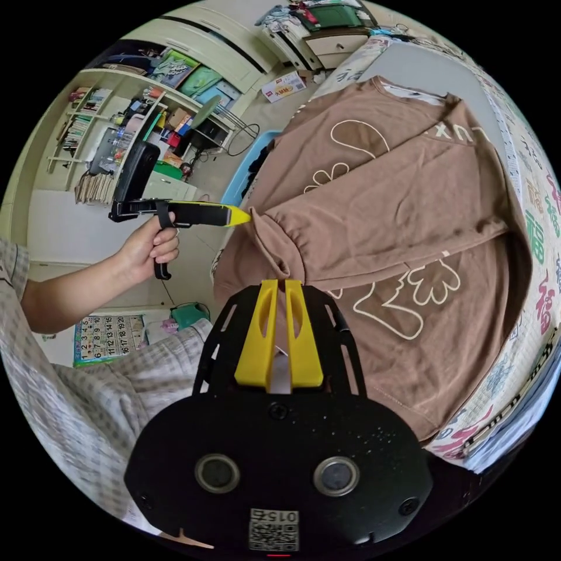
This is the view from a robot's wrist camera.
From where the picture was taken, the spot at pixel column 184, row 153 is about 151 centimetres away.
